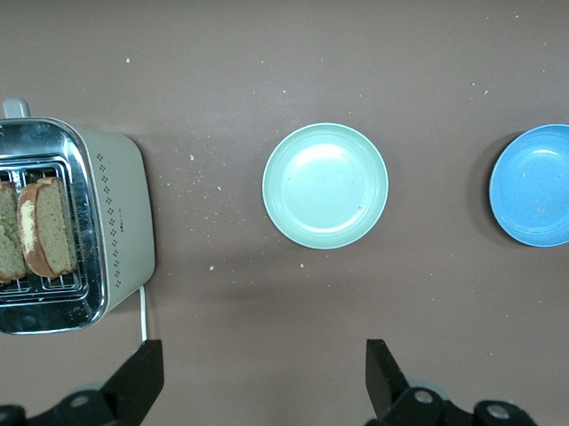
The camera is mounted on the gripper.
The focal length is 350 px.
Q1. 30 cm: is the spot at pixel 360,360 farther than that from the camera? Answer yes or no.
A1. Yes.

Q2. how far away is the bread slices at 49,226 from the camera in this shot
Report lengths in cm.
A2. 35.3 cm.

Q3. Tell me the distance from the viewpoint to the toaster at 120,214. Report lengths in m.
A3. 0.443 m.

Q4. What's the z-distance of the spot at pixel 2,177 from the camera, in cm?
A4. 38.0 cm.

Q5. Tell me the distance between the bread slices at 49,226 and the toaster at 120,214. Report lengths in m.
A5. 0.096 m.

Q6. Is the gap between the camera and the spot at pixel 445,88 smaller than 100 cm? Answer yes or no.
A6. Yes.

